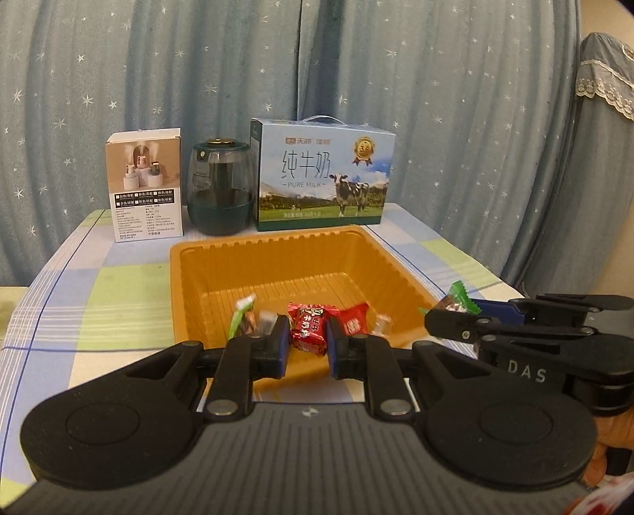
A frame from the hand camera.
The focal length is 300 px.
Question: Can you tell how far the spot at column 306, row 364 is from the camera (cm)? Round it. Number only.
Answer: 23

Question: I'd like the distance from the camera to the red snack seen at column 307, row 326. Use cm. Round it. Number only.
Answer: 15

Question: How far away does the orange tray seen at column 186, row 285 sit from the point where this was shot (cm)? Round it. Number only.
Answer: 30

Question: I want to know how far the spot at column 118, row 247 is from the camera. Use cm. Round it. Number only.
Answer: 44

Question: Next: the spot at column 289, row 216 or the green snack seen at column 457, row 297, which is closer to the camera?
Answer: green snack seen at column 457, row 297

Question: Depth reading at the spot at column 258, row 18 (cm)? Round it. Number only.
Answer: 48

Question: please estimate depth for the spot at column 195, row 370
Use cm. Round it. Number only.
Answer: 8

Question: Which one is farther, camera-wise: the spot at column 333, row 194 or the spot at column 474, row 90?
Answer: spot at column 474, row 90

